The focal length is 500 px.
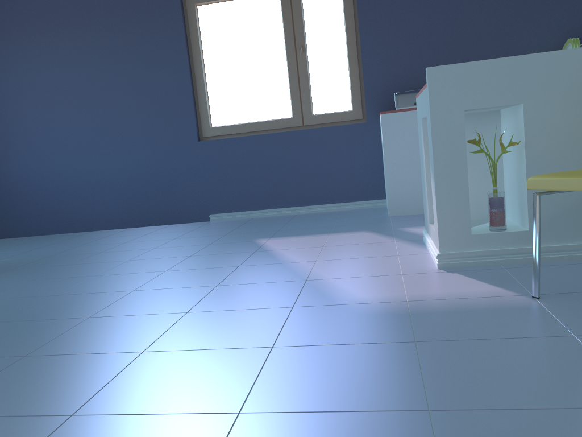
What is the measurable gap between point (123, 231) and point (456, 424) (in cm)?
394

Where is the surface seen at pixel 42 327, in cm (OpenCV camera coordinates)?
(-90, 39, 182)

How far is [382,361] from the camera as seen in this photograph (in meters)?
1.24

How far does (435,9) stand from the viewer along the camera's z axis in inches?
156

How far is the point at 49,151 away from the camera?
4674mm

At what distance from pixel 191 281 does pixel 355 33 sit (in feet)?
9.01

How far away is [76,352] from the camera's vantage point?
1.53 m

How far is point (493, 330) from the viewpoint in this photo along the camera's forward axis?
4.45 feet

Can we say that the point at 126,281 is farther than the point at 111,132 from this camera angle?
No

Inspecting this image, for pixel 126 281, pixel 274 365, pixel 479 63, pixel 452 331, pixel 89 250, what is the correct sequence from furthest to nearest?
1. pixel 89 250
2. pixel 126 281
3. pixel 479 63
4. pixel 452 331
5. pixel 274 365

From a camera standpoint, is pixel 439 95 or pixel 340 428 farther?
pixel 439 95

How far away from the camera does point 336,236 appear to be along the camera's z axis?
3.04 meters

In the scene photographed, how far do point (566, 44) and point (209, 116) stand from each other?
113 inches

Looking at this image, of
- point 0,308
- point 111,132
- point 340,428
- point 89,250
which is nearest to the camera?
point 340,428

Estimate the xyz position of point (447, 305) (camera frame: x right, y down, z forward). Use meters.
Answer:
(0.49, 0.28, 1.59)

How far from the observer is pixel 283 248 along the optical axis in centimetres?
286

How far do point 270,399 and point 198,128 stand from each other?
3.66m

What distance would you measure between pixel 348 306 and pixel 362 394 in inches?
23.9

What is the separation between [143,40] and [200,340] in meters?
3.59

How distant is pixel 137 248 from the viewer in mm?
3416

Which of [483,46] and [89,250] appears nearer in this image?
[89,250]

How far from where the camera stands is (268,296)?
6.26 feet

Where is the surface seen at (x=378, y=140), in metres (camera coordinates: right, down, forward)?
(0.73, -0.65, 4.17)
